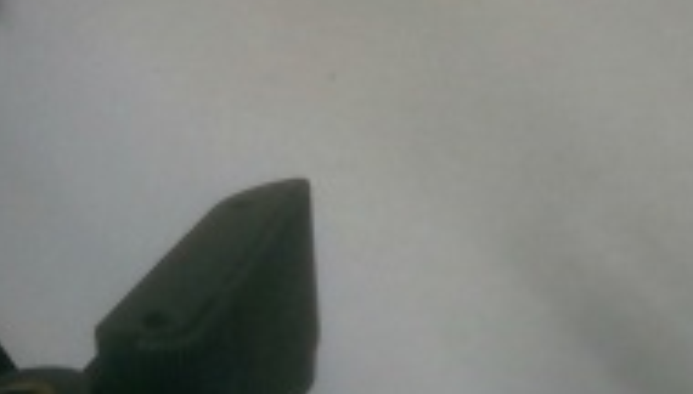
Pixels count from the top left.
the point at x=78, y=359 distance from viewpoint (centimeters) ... 18.0
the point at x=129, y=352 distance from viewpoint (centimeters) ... 7.0
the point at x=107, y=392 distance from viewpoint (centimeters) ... 7.1
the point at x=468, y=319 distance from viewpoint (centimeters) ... 15.9
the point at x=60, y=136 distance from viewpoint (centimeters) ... 19.5
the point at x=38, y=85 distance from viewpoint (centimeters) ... 20.0
